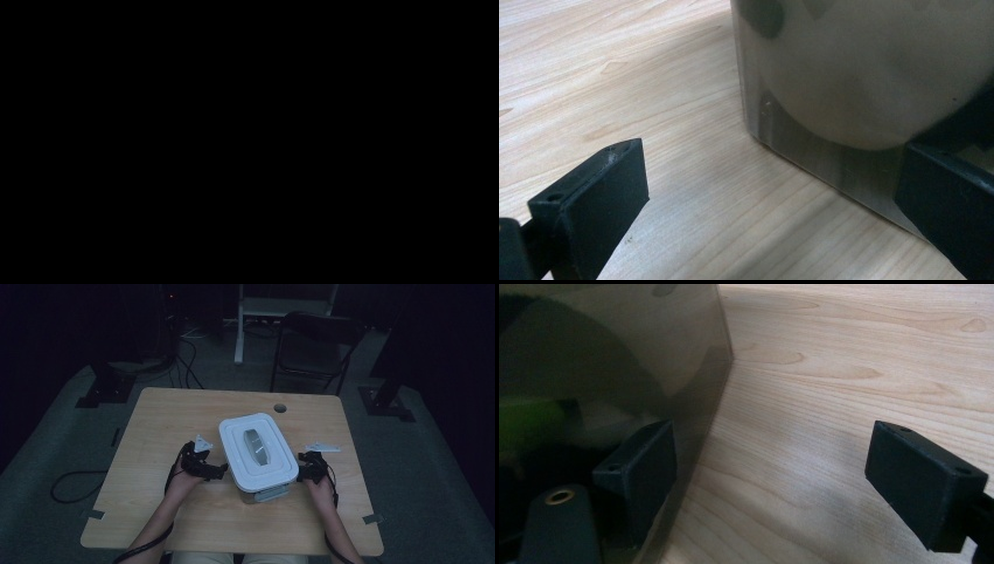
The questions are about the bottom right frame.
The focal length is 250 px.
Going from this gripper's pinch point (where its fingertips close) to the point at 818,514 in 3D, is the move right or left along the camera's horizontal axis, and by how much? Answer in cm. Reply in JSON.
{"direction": "right", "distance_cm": 2.4}

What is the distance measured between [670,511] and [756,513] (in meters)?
0.05

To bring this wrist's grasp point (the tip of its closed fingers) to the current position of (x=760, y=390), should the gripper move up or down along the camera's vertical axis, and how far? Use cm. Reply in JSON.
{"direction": "up", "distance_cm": 2.9}

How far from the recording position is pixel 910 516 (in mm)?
75

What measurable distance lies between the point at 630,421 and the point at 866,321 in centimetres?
17.6

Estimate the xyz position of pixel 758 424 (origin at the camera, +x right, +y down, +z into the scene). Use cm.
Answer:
(0.8, 0.1, 15.4)

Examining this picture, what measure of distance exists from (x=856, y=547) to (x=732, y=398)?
0.362ft

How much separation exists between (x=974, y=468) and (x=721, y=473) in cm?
10.6

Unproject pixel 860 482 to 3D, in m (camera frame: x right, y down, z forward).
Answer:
(0.054, 0.027, 0.120)

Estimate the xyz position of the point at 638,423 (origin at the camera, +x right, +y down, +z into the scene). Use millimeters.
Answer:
(-40, 0, 94)

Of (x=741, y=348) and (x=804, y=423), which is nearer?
(x=804, y=423)

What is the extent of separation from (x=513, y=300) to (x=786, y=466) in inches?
4.75

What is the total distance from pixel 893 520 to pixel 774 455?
61 millimetres

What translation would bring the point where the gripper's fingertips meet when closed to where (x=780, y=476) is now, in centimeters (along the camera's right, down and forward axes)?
(0.9, 2.1, 1.8)

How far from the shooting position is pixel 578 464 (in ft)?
0.25

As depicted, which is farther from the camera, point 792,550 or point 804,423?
point 804,423

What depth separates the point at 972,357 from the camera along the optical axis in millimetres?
145

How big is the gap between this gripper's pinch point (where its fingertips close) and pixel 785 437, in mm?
34

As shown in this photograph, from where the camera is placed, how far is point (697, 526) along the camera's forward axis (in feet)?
0.41

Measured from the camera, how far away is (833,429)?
0.14 metres

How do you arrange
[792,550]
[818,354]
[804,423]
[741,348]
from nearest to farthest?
[792,550], [804,423], [818,354], [741,348]

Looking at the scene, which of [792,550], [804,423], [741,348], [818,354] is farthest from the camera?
[741,348]

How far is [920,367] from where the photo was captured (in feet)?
0.49

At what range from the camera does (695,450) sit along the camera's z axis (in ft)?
0.49

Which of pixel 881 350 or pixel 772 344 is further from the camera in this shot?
pixel 772 344

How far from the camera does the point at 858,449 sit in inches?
5.09

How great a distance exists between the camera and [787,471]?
0.432 feet
